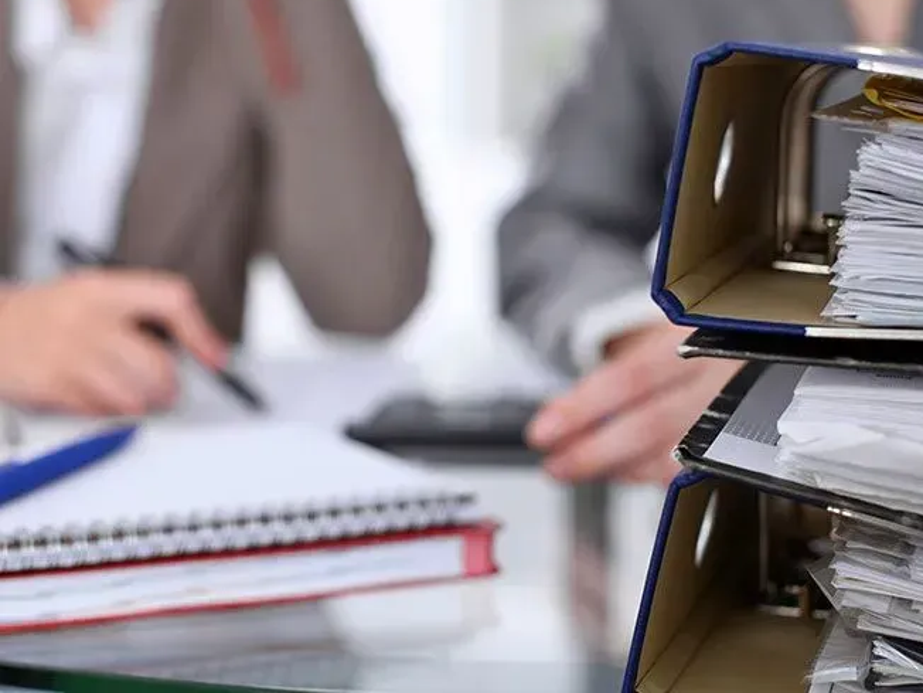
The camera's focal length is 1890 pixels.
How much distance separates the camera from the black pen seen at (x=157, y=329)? ~93.4 centimetres
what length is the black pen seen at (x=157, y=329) ~13.0 centimetres
